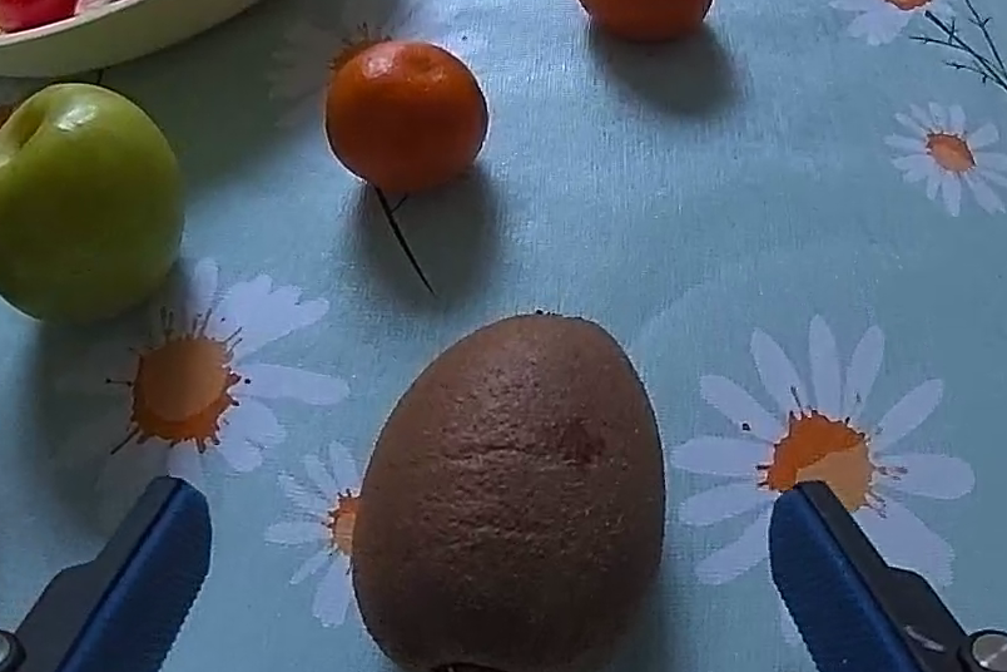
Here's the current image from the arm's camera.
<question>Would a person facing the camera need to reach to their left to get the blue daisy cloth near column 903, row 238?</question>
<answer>yes</answer>
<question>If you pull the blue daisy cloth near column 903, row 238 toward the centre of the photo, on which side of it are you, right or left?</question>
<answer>left</answer>
